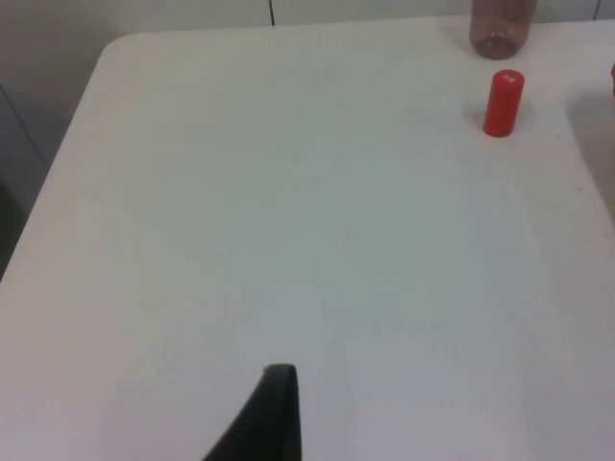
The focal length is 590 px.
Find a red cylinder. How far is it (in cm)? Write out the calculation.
Pixel: (502, 102)
Edges: (497, 136), (510, 69)
Size in the image = sqrt((510 - 497)**2 + (136 - 69)**2) = 68 px
Physical size ~ 6.7 cm
Depth = focal length * physical size / size in the image = 590 * 6.7 / 68 = 58.1 cm
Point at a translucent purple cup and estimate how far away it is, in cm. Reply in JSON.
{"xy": [500, 23], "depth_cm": 65.7}
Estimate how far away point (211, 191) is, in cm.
57.2
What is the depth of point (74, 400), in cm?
43.3
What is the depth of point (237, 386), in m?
0.432
